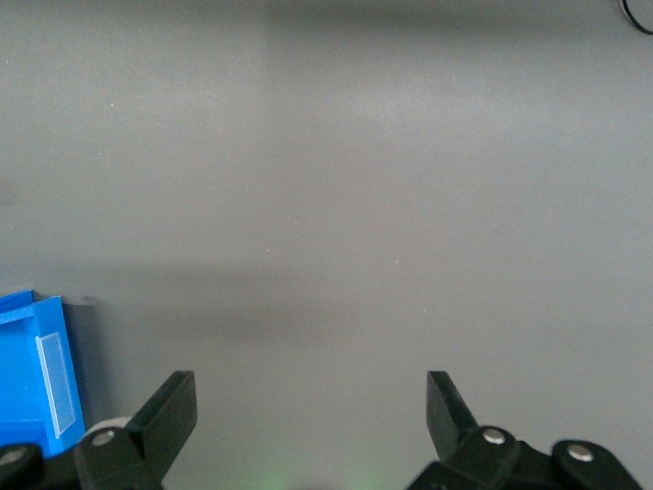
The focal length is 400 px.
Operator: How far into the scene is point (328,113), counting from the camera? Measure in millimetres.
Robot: 546 mm.
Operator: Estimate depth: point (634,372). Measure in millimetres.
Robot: 611 mm.
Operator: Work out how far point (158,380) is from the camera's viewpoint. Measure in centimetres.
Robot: 63.7 cm.
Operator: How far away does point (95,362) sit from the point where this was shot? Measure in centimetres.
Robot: 63.4 cm.
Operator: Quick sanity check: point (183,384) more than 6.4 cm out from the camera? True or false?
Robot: True.
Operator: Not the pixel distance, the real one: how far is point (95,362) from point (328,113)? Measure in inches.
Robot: 21.1 in.
